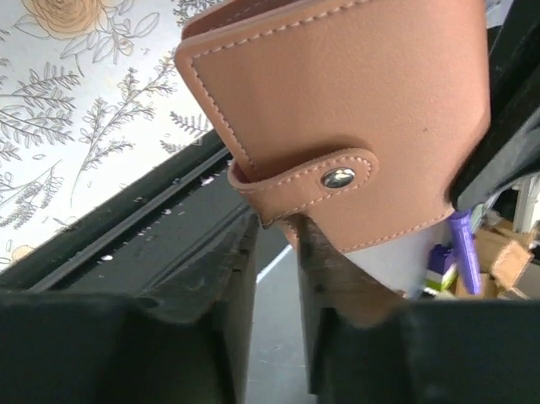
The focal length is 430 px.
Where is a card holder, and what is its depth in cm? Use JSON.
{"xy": [334, 71], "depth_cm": 10.7}
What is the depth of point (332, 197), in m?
0.136
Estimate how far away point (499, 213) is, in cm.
146.8
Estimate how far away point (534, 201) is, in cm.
131.6
